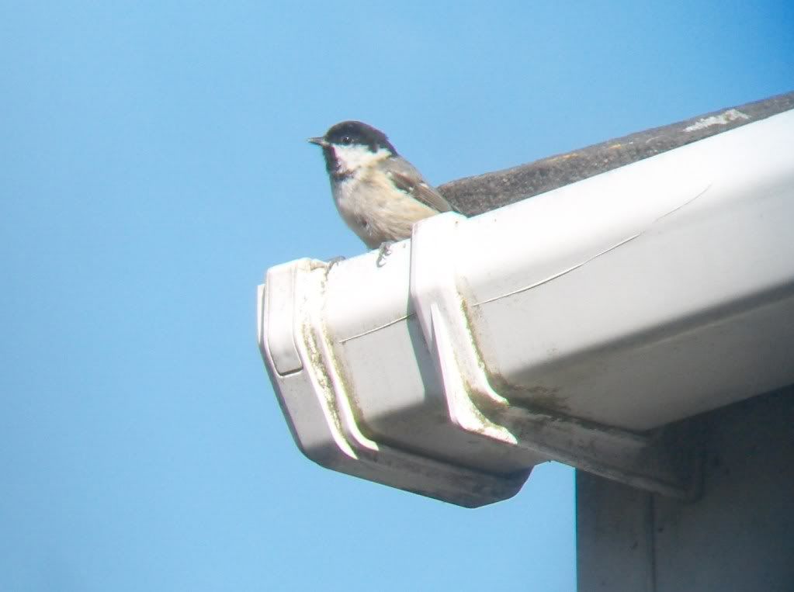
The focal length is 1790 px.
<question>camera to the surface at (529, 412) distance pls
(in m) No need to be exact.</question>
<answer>About 0.41 metres.</answer>
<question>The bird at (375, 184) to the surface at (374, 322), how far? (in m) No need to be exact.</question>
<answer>About 0.28 metres.</answer>
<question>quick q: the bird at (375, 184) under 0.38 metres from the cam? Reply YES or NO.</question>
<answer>NO.</answer>
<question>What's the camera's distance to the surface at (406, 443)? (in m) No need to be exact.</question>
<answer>About 0.43 metres.</answer>
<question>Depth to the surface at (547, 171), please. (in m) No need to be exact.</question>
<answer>About 0.48 metres.</answer>
